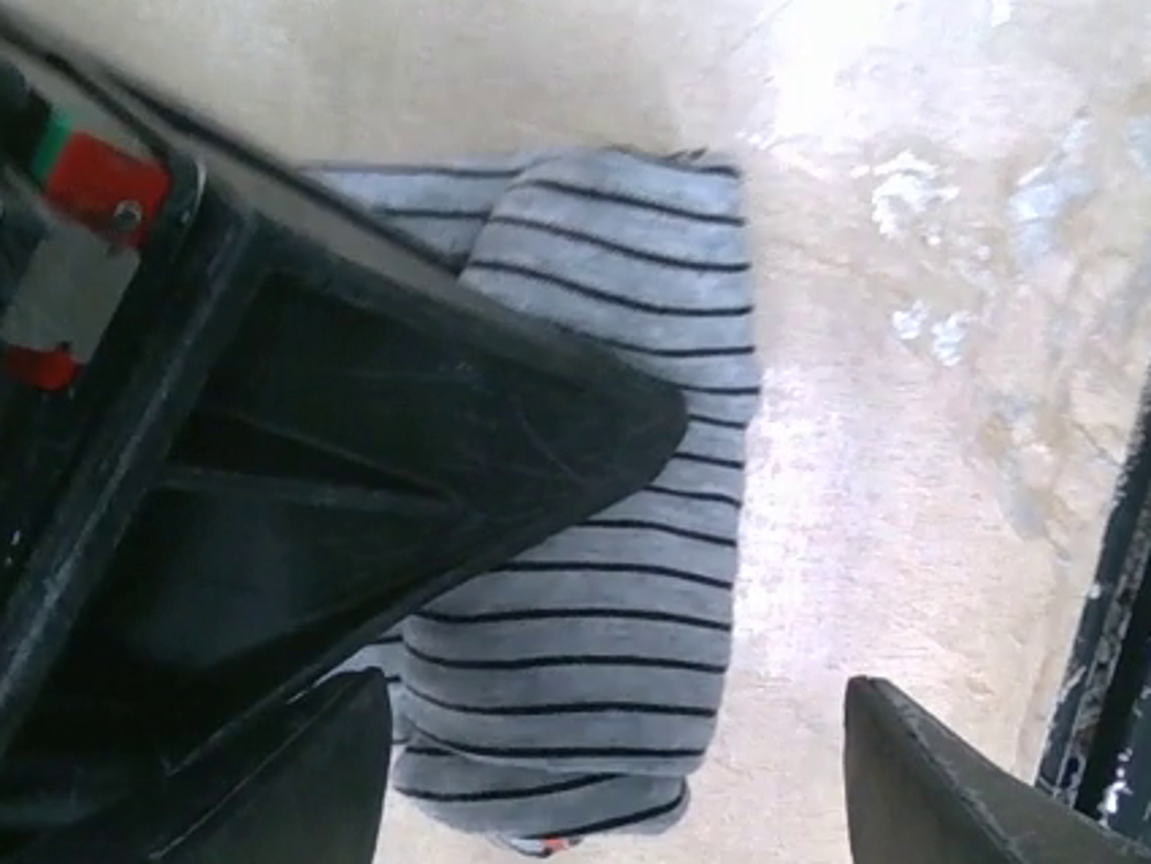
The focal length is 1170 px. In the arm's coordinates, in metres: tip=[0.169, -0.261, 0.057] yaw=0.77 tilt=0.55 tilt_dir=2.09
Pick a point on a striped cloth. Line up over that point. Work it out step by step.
Striped cloth: at (556, 667)
Where the gripper would land: (598, 635)
Error right in the picture ~ -0.006 m
Error up in the picture ~ -0.004 m
Picture right, in the arm's axes = (cos(yaw), sin(yaw)) = (cos(0.77), sin(0.77)) = (0.718, 0.696)
Picture up, in the arm's axes = (-sin(yaw), cos(yaw)) = (-0.696, 0.718)
Move = error right * picture right + error up * picture up = -0.006 * (0.718, 0.696) + (-0.004) * (-0.696, 0.718) = (-0.002, -0.007) m
New position = tip + move = (0.169, -0.261) + (-0.002, -0.007) = (0.167, -0.268) m
Length of the move = sqrt((-0.002)**2 + (-0.007)**2) = 0.007 m
Lined up before moving (within 0.02 m)? 0.007 < 0.02, so yes
